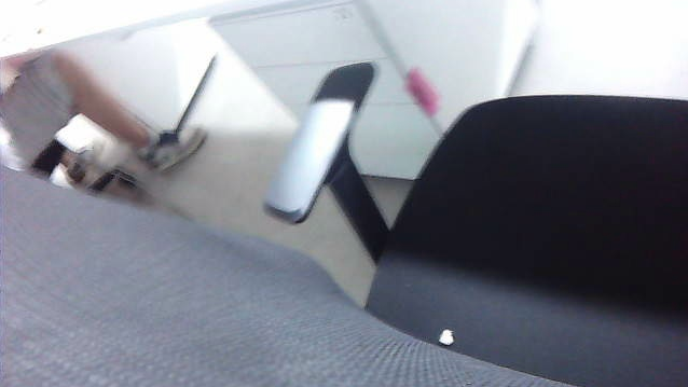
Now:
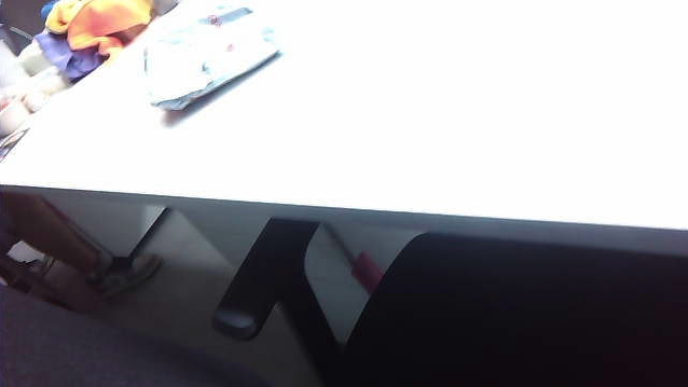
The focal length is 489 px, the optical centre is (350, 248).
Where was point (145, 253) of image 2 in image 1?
[189, 125]
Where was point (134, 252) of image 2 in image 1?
[179, 125]
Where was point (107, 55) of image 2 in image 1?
out of view
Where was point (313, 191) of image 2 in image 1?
out of view
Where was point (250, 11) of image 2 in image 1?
out of view
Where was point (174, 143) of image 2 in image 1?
out of view
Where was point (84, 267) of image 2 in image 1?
[136, 142]
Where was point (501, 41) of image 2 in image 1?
out of view
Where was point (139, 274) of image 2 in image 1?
[187, 147]
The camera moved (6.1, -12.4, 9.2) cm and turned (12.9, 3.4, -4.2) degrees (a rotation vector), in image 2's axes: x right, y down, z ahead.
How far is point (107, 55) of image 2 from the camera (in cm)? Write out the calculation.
In image 1: out of view, so can't triangulate
Estimated depth: about 125.3 cm
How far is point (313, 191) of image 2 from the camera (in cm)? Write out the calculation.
In image 1: out of view, so can't triangulate
Estimated depth: about 45.7 cm
